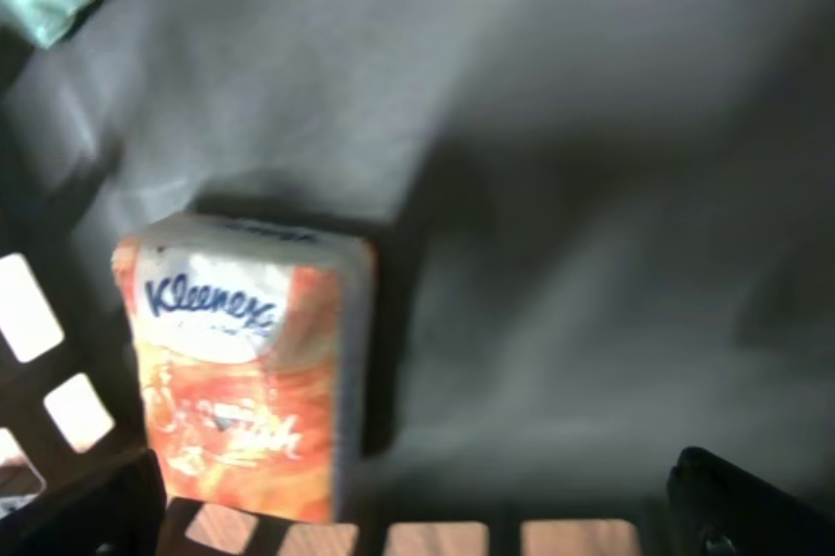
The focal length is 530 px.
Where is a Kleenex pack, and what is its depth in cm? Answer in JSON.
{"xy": [248, 365], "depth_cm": 11.7}
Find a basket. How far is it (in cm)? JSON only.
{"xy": [620, 243], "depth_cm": 11.9}
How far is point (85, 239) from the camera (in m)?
0.141
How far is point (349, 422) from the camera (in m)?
0.128
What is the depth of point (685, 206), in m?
0.113
